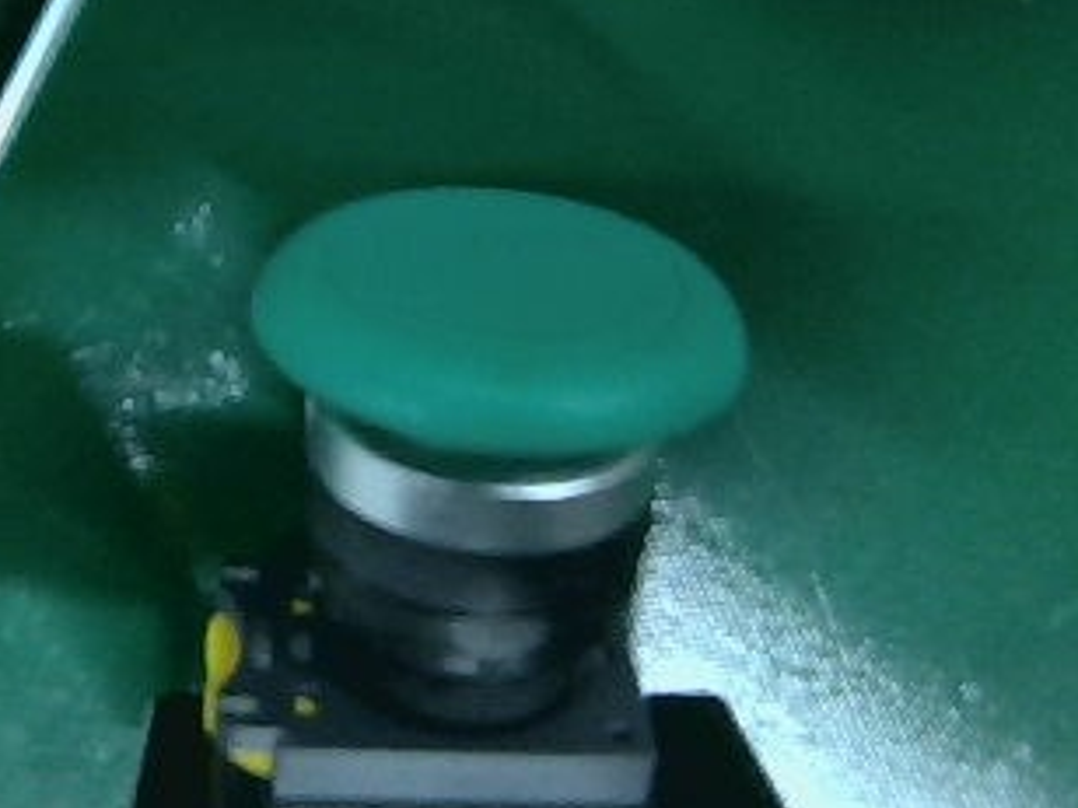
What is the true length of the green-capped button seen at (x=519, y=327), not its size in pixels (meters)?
0.040 meters
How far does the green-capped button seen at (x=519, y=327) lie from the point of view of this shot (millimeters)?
134 millimeters
